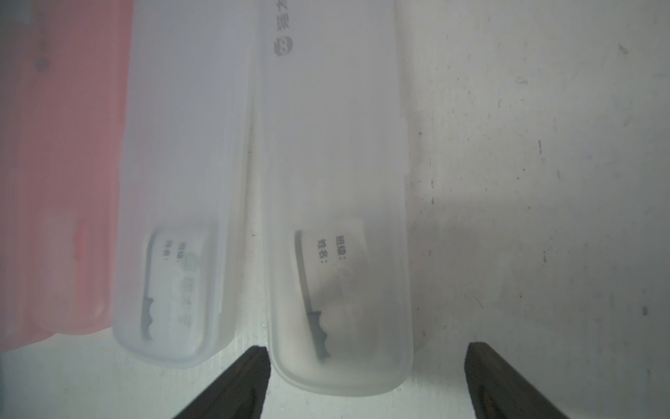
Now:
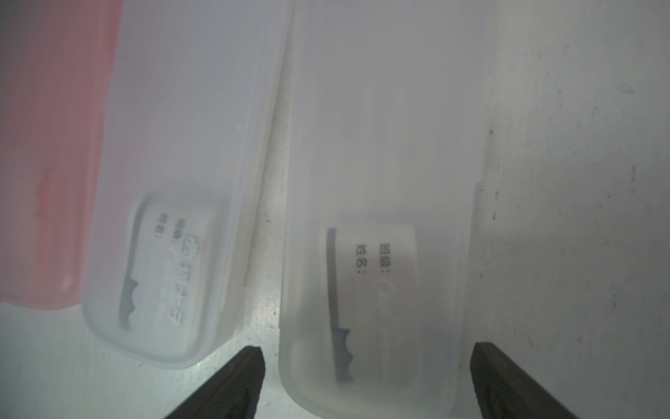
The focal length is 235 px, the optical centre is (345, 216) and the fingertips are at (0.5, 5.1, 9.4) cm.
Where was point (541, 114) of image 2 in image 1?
[457, 112]
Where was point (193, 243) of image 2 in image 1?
[192, 260]
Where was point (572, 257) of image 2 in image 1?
[503, 225]
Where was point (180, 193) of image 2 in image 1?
[179, 222]
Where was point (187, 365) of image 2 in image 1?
[197, 362]
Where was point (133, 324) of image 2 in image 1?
[153, 334]
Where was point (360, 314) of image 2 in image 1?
[328, 297]
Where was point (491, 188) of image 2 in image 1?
[426, 178]
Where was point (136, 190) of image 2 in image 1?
[148, 224]
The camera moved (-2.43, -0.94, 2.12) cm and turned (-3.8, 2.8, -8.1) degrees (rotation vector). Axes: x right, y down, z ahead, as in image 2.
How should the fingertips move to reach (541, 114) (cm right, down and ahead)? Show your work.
Same point in image 1: (457, 112)
Lens distortion: small
Without the rotation = (457, 112) rotated by (3.8, -2.8, 8.1) degrees = (461, 112)
Shift in x = 461 - 541 = -80 px
Pixels from centre = 461 - 345 = 116 px
Depth = (focal length * move right - pixels from centre * move ahead) / shift = (235 * (-2.43) - 116 * 2.12) / (-80) = (-571.05 - 245.92) / (-80) = -816.97 / (-80) = 10.2 cm
Right of the camera: about 8.5 cm
Down from the camera: about -4.2 cm
From the fingertips = (right, down, depth) - fingertips = (8.5, -4.2, 10.2) - (0.5, 5.1, 9.4) = (8.0, -9.3, 0.8) cm
Would the fingertips close on that exact spot? no
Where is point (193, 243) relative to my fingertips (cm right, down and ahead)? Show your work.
Same point in image 1: (192, 260)
Lens distortion: small
Without the rotation = (192, 260) rotated by (3.8, -2.8, 8.1) degrees = (173, 222)
Shift in y = 222 - 243 = -21 px
Pixels from centre = 222 - 216 = 6 px
Depth = (focal length * move down - pixels from centre * move ahead) / shift = (235 * (-0.94) - 6 * 2.12) / (-21) = (-220.9 - 12.72) / (-21) = -233.62 / (-21) = 11.1 cm
Right of the camera = (x - centre x) * depth / focal length = (193 - 345) * 11.1 / 235 = -7.2 cm
Down from the camera = (y - centre y) * depth / focal length = (243 - 216) * 11.1 / 235 = 1.3 cm
From the fingertips = (right, down, depth) - fingertips = (-7.2, 1.3, 11.1) - (0.5, 5.1, 9.4) = (-7.7, -3.8, 1.7) cm
Would the fingertips close on that exact spot? no
